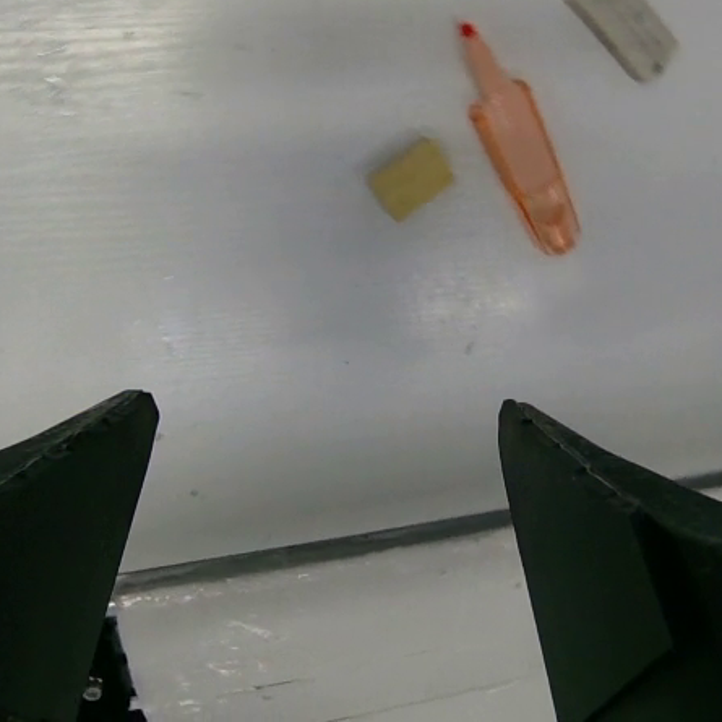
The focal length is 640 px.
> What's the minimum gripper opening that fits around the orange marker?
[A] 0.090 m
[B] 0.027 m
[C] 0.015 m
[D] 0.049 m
B
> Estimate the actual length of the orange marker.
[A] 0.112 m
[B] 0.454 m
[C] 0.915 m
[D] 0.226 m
A
